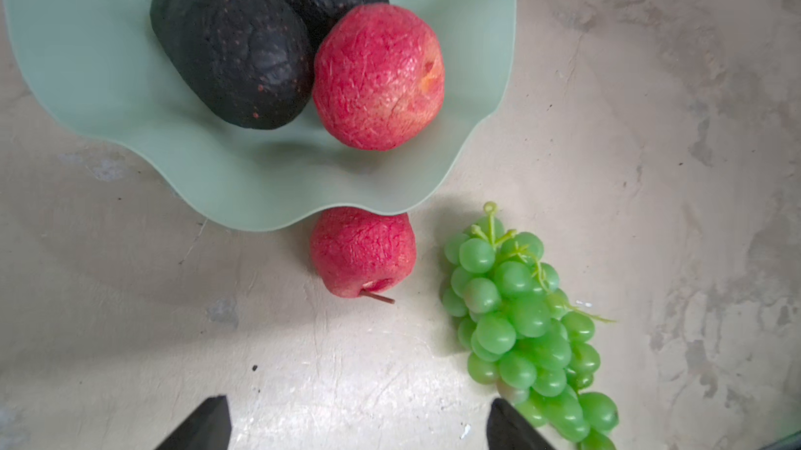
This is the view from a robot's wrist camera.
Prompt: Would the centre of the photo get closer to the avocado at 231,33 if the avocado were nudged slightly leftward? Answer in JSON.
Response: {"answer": "no"}

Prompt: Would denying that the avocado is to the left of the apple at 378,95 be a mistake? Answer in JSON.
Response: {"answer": "yes"}

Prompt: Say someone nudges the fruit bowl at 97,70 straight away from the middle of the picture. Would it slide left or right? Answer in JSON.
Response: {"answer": "left"}

